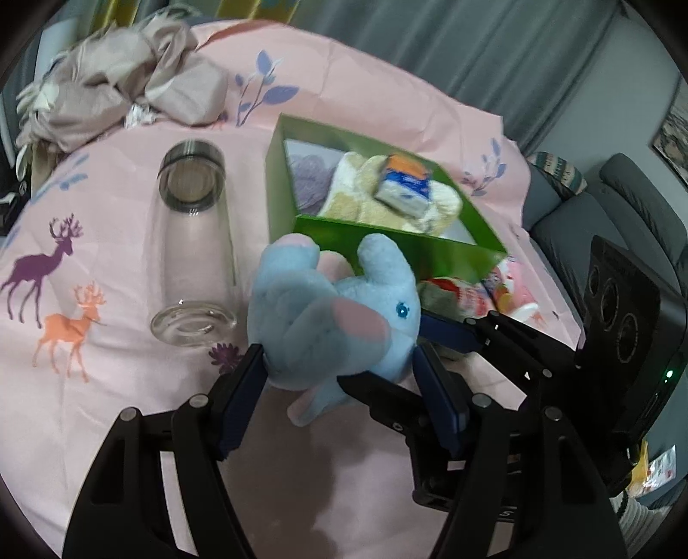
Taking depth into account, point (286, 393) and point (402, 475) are 9.9 cm apart.
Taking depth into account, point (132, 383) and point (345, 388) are 12.8 cm apart.
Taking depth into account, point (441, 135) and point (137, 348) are 64.1 cm apart.
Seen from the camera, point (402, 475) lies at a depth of 14.2 cm.
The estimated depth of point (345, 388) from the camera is 10.2 cm.
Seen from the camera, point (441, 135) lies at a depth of 50.9 cm.
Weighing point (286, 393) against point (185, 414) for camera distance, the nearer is point (185, 414).
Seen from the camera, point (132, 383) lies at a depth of 11.0 cm.
